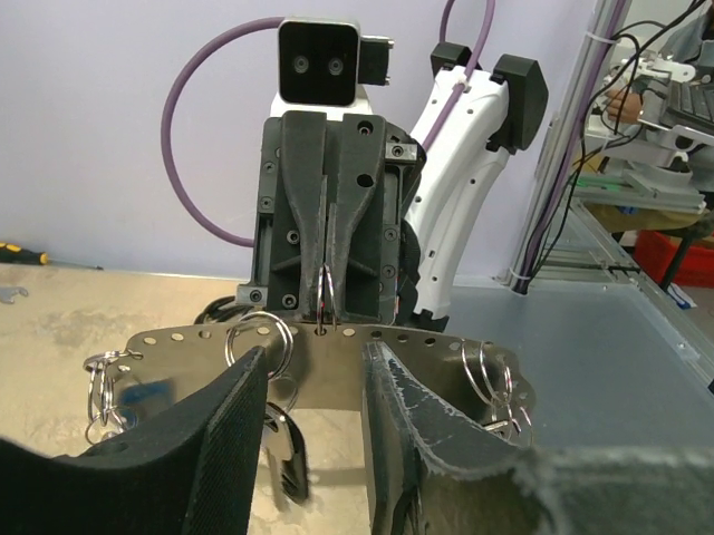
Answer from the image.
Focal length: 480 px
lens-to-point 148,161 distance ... 29.2 in
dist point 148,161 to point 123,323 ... 10.1 in
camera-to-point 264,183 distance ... 9.3 in
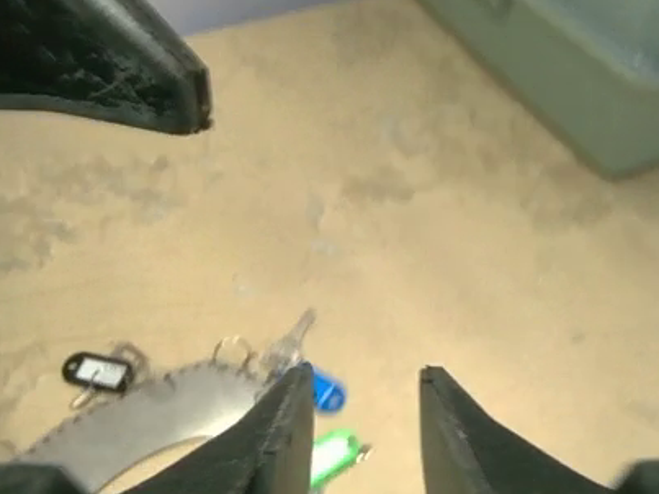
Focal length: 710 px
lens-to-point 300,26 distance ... 29.1 in
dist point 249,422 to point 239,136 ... 20.9 in
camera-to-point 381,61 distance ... 27.3 in
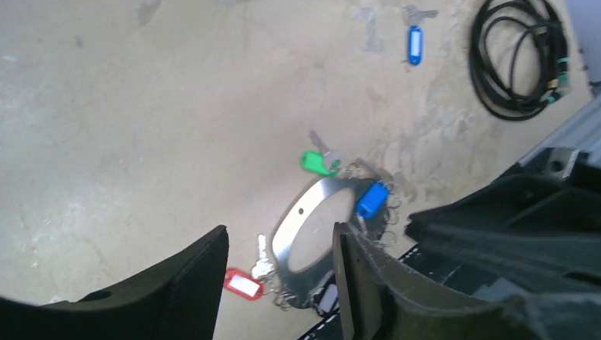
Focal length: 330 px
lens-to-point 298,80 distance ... 14.2 in
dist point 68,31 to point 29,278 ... 8.5 in
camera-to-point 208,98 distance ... 12.9 in
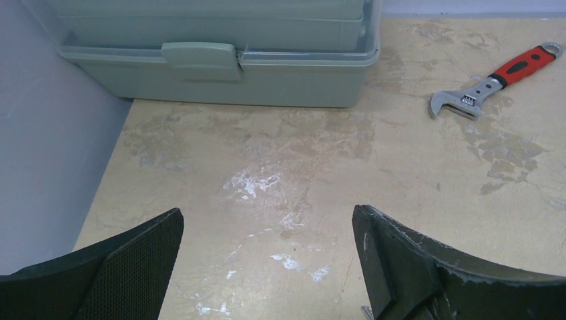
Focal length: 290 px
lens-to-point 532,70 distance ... 17.0 in
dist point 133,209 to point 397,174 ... 14.4 in
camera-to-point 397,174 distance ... 15.2 in
